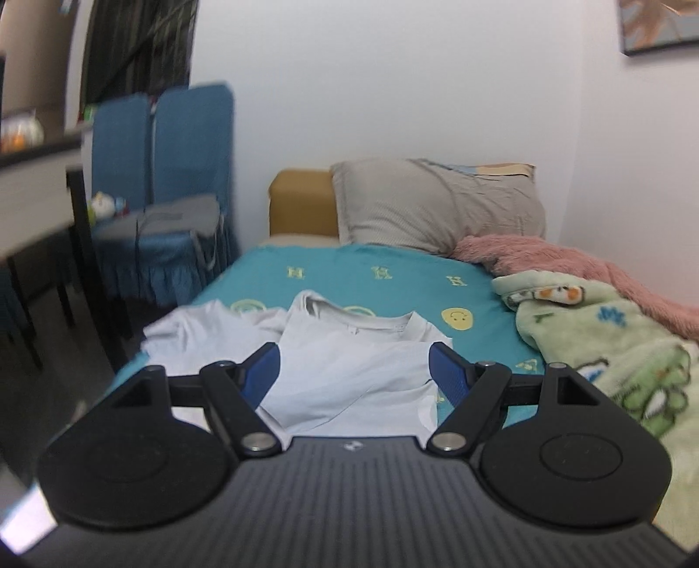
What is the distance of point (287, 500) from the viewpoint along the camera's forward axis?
43 millimetres

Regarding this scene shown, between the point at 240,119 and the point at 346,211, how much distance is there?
23.02 inches

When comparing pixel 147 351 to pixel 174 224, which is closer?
pixel 147 351

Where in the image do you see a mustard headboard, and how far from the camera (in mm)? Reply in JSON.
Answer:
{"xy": [301, 201], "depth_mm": 1015}

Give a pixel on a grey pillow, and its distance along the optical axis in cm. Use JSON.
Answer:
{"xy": [437, 205], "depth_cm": 90.1}

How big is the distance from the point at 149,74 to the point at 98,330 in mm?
1186

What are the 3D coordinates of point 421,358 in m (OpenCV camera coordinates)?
(0.093, 0.124, 0.443)

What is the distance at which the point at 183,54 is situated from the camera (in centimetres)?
101.5

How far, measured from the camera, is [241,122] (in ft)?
3.569

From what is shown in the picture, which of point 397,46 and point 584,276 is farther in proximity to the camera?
point 397,46

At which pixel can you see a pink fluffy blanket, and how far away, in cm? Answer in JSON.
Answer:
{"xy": [567, 261], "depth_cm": 59.4}

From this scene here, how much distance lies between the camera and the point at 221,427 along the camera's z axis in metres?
0.064

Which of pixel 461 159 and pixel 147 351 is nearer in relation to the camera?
pixel 147 351

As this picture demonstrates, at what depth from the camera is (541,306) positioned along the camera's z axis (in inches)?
21.70

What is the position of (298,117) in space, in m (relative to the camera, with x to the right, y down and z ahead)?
(-0.202, -0.544, 1.058)

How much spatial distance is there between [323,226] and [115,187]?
980 millimetres

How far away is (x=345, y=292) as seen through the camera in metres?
0.679

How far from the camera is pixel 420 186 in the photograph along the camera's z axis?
912 mm

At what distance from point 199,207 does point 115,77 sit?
1.010 meters

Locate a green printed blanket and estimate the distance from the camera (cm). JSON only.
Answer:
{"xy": [611, 344], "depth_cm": 40.9}

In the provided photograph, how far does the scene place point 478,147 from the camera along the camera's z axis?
102.5cm
